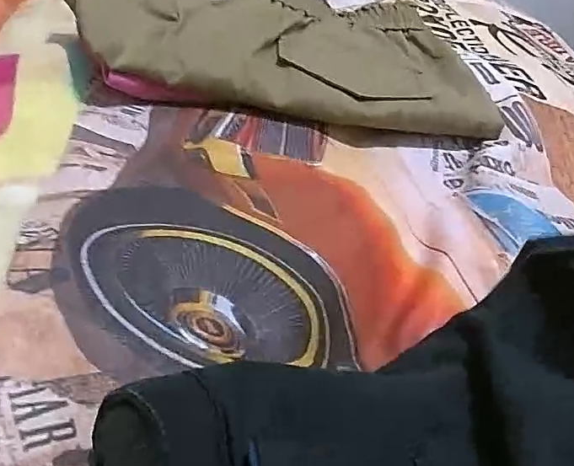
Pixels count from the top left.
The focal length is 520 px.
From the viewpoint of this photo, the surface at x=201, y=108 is 34.1 centimetres away.
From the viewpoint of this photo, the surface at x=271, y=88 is 34.4 centimetres away.
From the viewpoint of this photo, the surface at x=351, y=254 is 25.5 centimetres away.
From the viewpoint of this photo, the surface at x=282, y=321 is 20.4 centimetres away.
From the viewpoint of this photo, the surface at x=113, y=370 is 15.8 centimetres away.
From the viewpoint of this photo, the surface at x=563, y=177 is 37.9 centimetres away.
